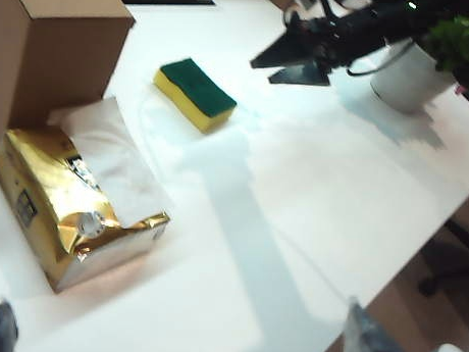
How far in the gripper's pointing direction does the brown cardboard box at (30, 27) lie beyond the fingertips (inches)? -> 10.7
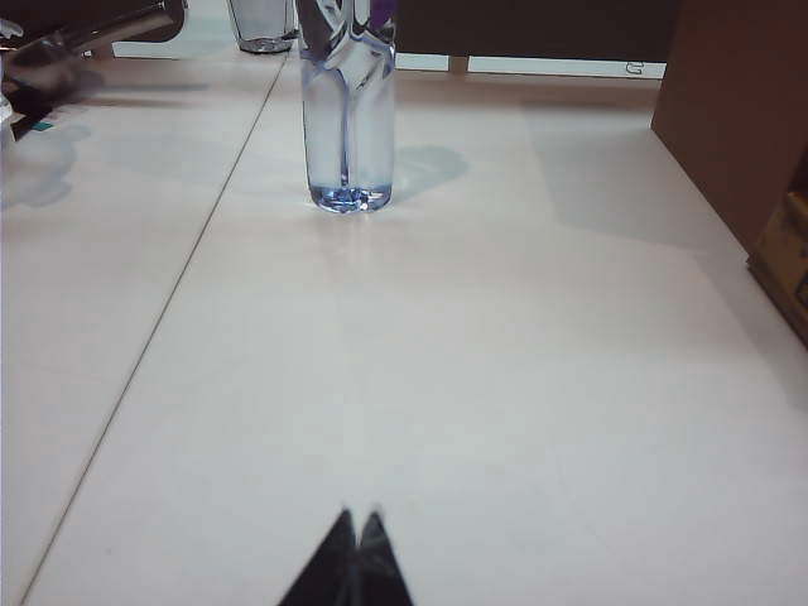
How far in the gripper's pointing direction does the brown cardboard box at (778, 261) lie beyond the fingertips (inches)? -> 9.9
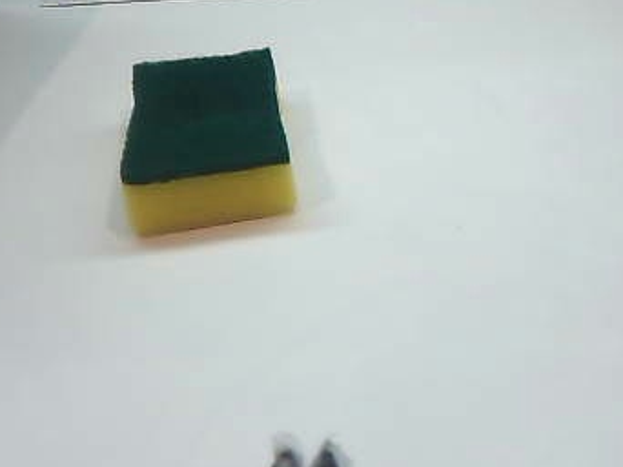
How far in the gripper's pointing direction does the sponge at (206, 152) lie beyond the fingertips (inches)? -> 9.2
